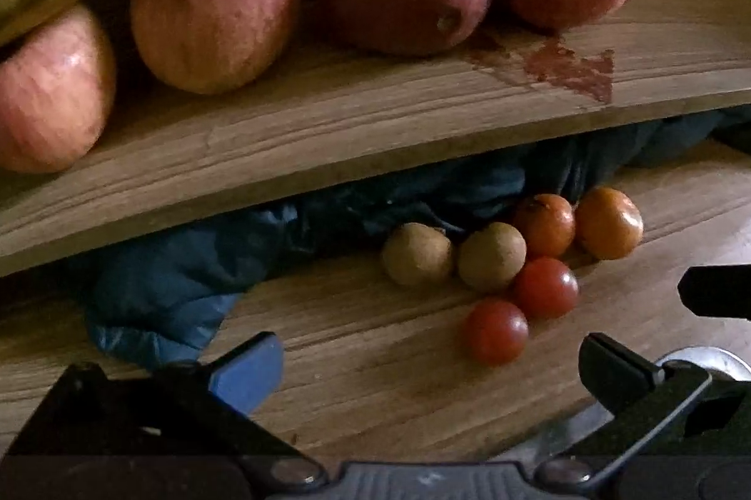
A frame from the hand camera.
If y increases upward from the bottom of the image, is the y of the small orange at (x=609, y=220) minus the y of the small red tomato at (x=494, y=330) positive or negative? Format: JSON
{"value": "positive"}

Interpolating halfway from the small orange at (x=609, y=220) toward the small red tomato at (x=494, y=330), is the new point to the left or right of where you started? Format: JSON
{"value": "left"}

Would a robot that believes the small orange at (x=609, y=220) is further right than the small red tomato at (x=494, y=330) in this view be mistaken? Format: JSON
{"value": "no"}

